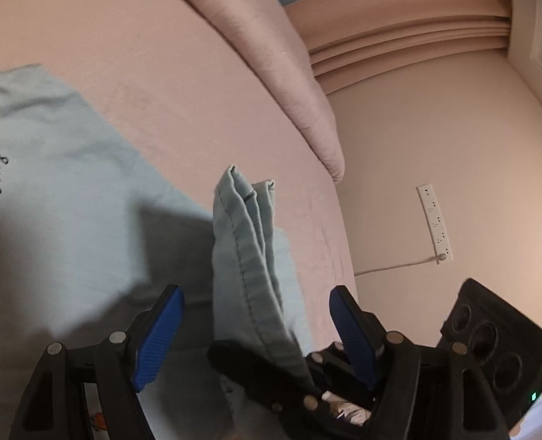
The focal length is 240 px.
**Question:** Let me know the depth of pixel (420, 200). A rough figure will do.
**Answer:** Somewhere near 42 in.

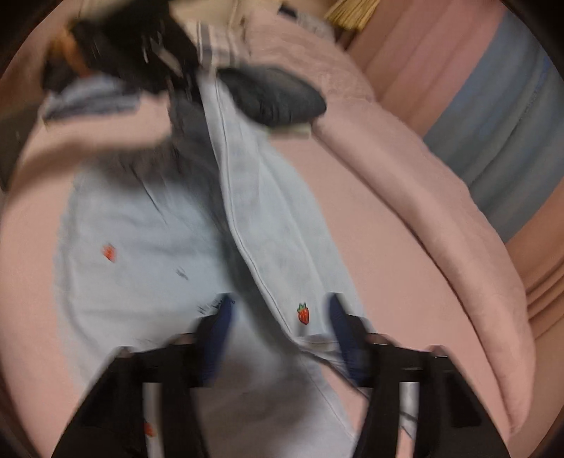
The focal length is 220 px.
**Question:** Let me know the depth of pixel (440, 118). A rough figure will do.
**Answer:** Somewhere near 31 in.

